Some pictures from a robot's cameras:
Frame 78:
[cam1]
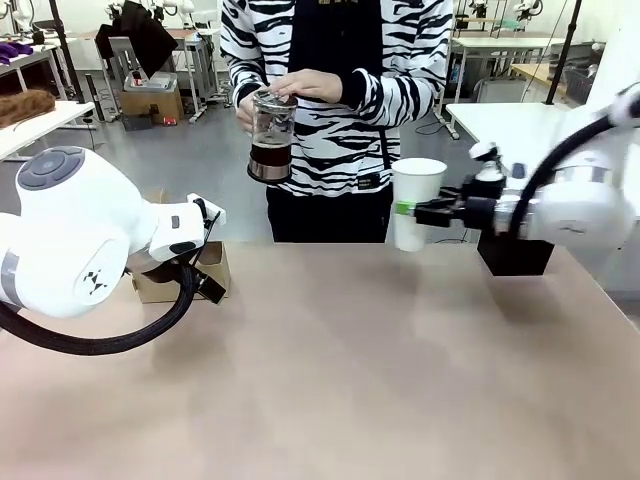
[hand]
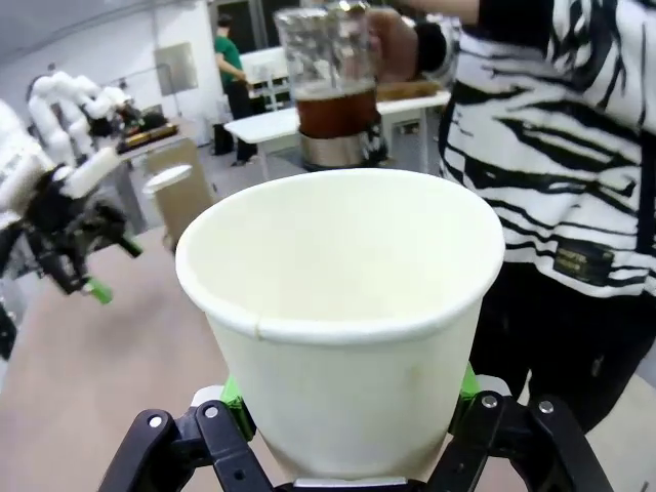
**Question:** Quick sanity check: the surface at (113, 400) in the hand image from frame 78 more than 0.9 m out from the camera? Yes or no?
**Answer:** No

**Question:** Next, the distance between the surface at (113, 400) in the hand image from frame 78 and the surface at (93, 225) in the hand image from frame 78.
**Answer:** 0.22 m

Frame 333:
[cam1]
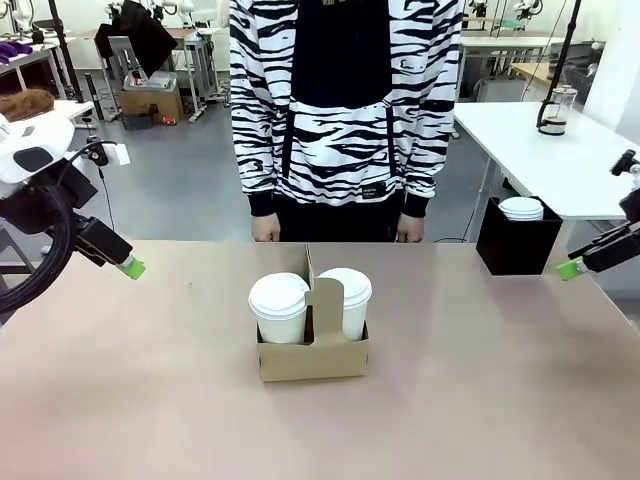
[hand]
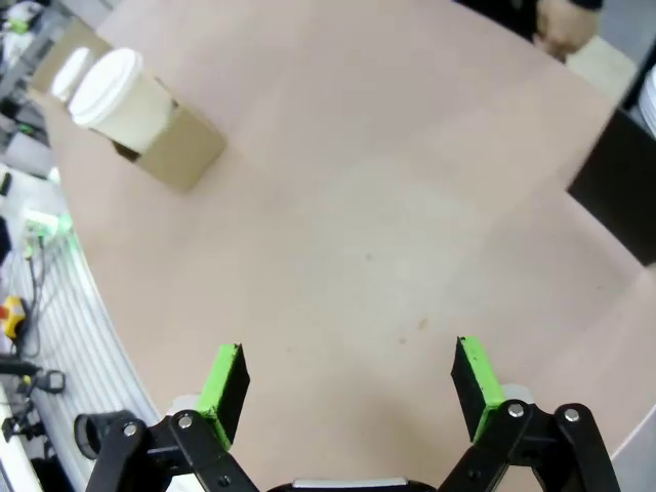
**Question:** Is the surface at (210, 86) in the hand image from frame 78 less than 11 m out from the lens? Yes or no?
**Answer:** Yes

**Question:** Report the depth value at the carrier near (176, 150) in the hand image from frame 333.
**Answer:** 0.38 m

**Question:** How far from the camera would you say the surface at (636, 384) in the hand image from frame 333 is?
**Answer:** 0.23 m

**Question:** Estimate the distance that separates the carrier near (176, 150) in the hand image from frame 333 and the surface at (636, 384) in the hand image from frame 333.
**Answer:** 0.52 m

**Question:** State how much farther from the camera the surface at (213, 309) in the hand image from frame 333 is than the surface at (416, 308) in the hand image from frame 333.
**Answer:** 0.06 m

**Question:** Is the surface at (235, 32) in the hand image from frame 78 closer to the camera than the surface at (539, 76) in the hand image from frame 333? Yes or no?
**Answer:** No

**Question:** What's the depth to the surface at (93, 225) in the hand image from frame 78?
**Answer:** 0.42 m

